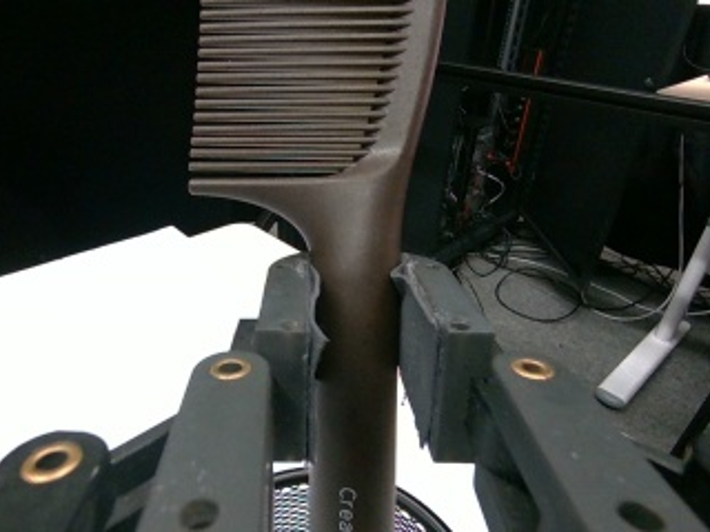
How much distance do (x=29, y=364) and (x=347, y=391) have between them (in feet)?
1.08

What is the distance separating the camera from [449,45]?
4.714 feet

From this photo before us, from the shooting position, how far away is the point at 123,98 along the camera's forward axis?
606 millimetres

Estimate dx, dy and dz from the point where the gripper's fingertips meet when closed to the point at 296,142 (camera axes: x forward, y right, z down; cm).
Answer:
(-1.6, -1.1, -3.1)

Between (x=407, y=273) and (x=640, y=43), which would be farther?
(x=640, y=43)

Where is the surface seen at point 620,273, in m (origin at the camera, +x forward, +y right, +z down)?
(1.802, 0.942, 0.028)

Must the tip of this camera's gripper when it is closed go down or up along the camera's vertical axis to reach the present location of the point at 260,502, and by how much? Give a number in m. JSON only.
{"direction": "down", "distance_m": 0.017}

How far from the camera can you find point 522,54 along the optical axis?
1.67 metres

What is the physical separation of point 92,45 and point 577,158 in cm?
145.7

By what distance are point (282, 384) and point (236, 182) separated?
4.3cm

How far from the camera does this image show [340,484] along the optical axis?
0.336 feet

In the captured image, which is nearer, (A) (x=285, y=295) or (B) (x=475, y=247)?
(A) (x=285, y=295)

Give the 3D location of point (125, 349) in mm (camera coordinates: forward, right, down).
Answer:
(350, -173, 63)

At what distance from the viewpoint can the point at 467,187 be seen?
174.8 cm

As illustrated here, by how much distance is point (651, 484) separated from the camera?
0.173 ft

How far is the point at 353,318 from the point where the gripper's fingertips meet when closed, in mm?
17

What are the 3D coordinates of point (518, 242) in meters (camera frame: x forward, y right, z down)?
(2.004, 0.651, -0.094)

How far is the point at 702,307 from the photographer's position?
153.6 centimetres

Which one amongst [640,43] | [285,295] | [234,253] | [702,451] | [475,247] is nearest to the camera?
[702,451]

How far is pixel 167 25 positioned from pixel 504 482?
704 millimetres

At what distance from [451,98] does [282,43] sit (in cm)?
152.0

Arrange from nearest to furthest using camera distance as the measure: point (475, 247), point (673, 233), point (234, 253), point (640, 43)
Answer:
point (234, 253) < point (640, 43) < point (673, 233) < point (475, 247)

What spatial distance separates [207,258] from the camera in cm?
47.5

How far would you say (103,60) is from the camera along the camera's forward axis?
0.58 metres

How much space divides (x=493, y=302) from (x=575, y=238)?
1.101ft

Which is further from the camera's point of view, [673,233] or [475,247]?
[475,247]

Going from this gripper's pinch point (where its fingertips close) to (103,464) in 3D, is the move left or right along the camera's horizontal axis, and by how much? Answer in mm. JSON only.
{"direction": "left", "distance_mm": 30}
